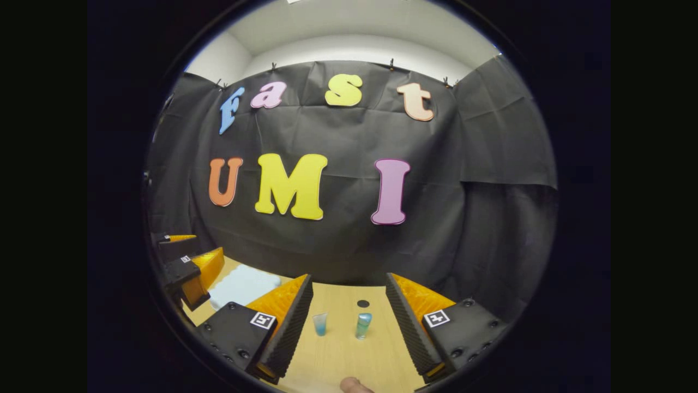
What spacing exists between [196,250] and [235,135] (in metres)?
0.959

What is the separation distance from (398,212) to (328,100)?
0.721 meters

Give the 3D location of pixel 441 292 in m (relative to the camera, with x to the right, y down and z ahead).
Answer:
(0.588, 0.547, 0.872)

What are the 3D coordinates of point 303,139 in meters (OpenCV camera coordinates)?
(-0.200, -0.400, 0.777)

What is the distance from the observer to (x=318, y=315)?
41.9cm

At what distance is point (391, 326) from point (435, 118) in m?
1.116

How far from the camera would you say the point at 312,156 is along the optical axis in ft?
2.516

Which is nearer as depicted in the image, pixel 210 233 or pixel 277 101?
pixel 277 101

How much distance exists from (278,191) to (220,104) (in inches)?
38.87

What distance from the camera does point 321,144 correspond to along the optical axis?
76.8 centimetres

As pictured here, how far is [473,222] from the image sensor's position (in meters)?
0.767

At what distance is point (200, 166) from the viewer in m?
0.877

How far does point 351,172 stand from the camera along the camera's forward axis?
75.7 cm

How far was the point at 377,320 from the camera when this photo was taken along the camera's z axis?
0.595 meters

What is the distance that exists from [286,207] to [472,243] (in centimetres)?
97.1

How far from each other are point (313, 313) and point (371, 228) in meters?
0.491

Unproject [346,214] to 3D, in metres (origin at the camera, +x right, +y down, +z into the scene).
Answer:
(0.003, 0.005, 0.771)

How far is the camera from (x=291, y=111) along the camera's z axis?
77.3 cm

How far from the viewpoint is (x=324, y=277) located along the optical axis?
2.819 feet
